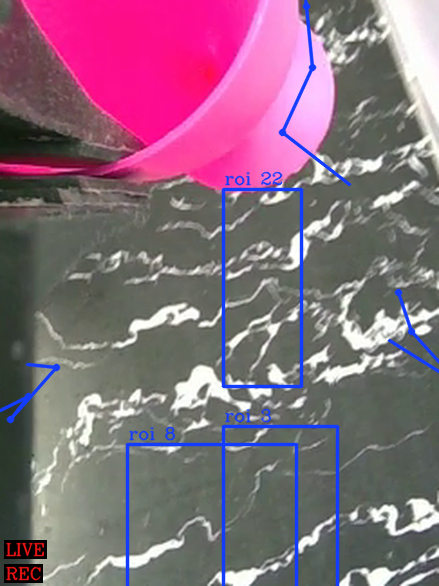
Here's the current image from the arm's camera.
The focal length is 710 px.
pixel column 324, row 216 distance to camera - 0.579 m
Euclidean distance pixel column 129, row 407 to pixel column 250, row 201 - 0.185 m
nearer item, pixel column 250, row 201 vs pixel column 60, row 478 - pixel column 60, row 478
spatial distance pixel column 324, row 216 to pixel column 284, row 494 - 0.217 m
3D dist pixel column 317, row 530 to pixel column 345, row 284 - 0.184 m
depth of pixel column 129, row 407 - 0.479 m
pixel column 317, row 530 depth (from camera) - 0.515 m
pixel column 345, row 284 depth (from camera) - 0.572 m
